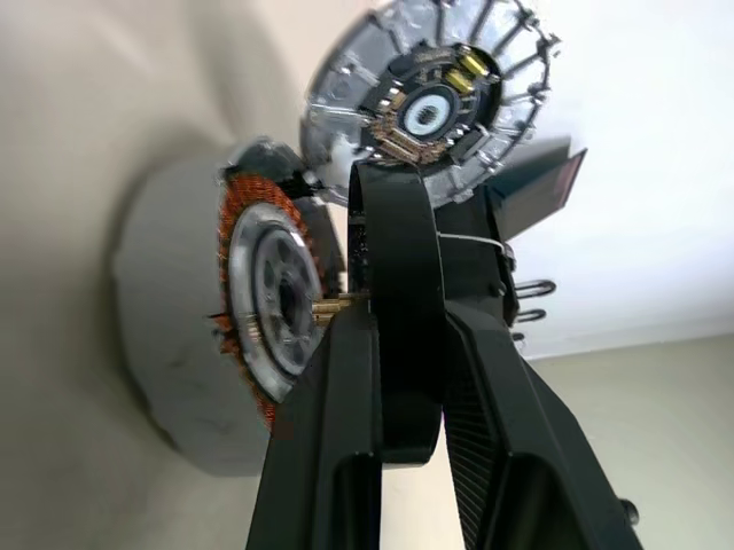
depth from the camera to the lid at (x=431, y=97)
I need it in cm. Roughly 15.2 cm from the viewpoint.
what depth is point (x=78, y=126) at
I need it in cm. The camera is 9.7 cm from point (x=78, y=126).
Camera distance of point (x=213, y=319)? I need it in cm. I'd estimate 8.7 cm.
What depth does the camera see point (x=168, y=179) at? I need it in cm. Maybe 10.3 cm.
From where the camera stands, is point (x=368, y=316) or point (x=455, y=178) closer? Point (x=368, y=316) is closest.
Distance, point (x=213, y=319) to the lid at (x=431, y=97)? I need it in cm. 10.8 cm or so.
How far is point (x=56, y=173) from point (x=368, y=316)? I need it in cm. Approximately 6.9 cm.
